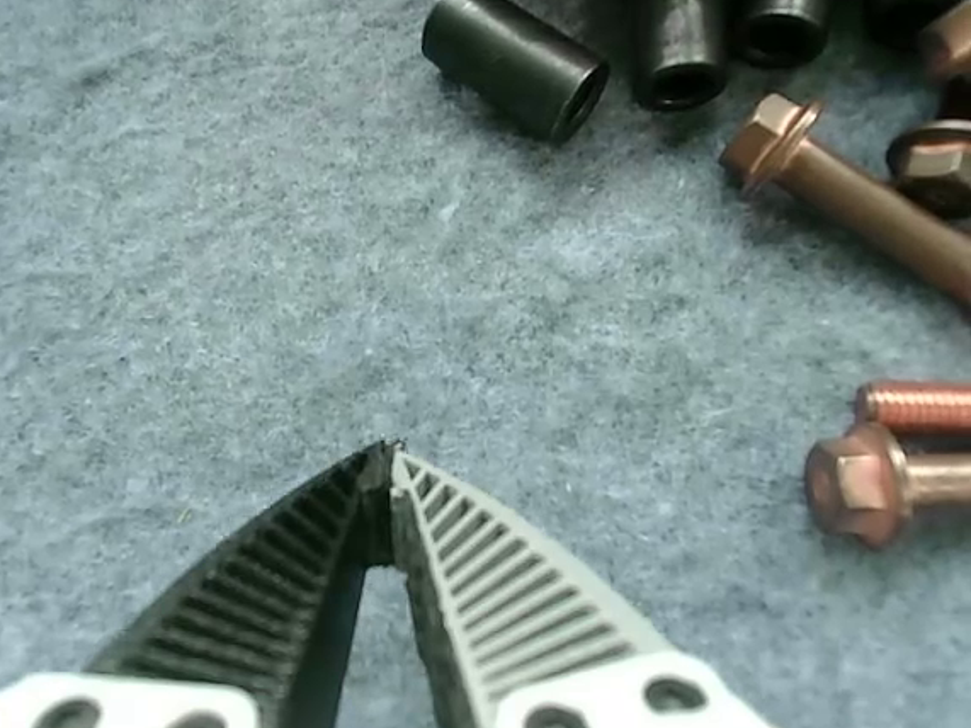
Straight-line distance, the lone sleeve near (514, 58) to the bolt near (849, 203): 0.07m.
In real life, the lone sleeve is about 0.04m long.
